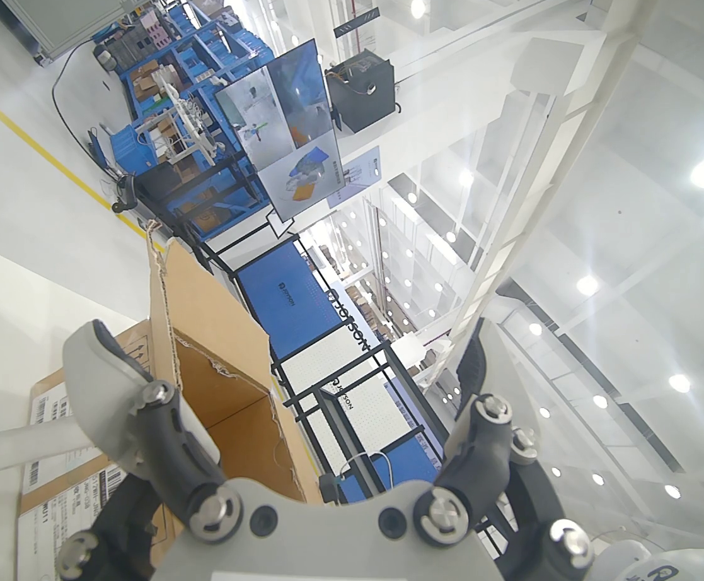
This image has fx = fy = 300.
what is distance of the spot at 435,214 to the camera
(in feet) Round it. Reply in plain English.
Close to 20 feet.
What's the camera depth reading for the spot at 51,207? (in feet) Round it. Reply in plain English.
That's 5 feet.
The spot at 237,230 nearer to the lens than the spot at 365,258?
Yes.
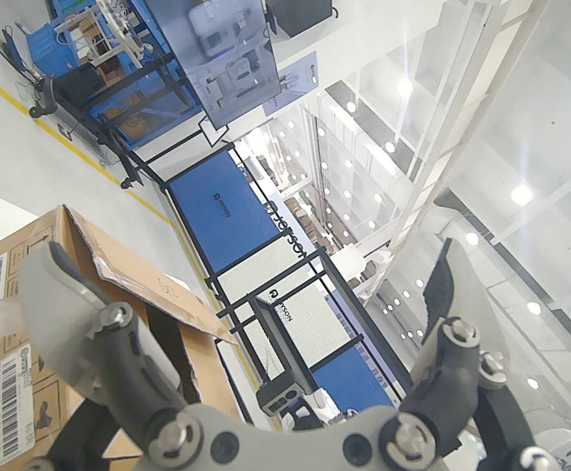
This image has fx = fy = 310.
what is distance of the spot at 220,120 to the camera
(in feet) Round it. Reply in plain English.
Close to 11 feet.
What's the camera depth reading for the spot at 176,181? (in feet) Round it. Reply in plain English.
That's 14 feet.
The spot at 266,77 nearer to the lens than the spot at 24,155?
No.
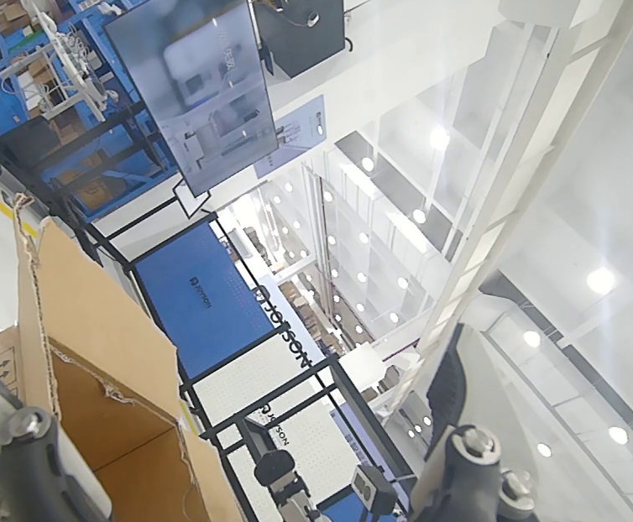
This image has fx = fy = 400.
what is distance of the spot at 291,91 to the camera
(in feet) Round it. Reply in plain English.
Close to 13 feet.
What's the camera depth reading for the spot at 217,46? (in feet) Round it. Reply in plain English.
That's 8 feet.
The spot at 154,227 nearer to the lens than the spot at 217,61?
No.
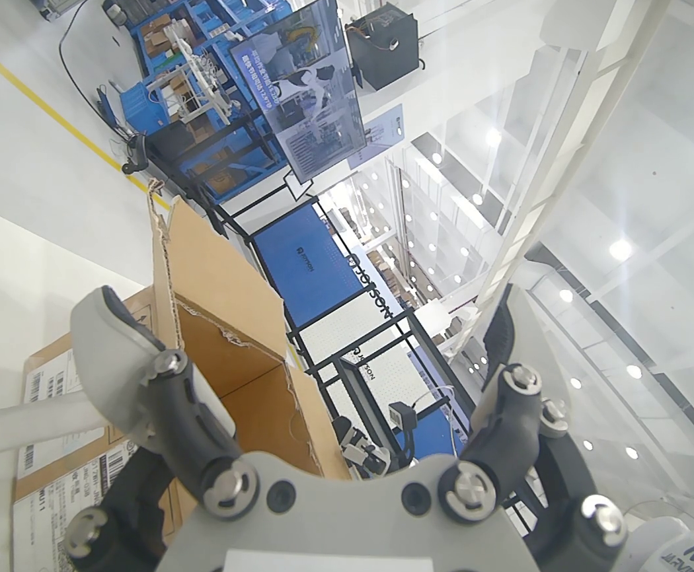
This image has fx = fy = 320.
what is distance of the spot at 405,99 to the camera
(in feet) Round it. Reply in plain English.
Close to 10 feet.
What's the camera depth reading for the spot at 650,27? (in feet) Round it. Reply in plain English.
That's 8 feet.
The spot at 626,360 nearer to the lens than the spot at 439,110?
No.
